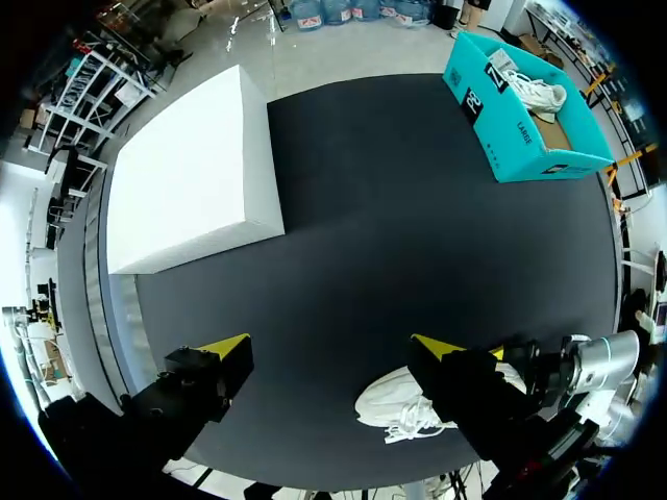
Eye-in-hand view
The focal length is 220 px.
The shoe near (x=401, y=411) and the point at (x=350, y=199): distance in centimetres? -> 35.1
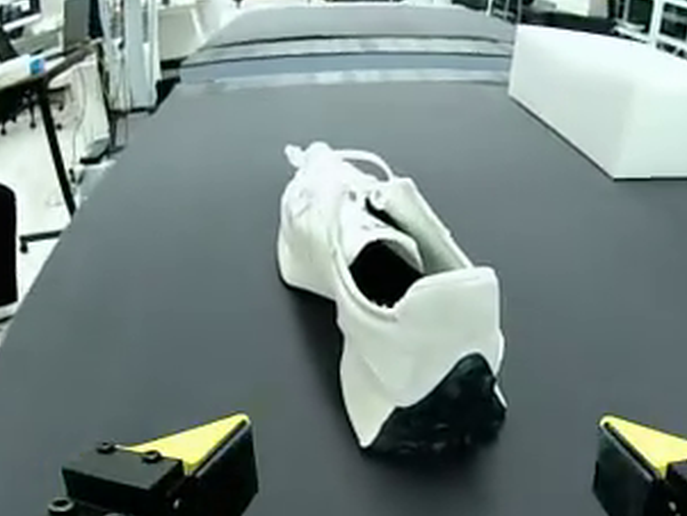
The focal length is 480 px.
The point at (x=411, y=302) and the point at (x=373, y=421): distance in centimetres? -> 8.5
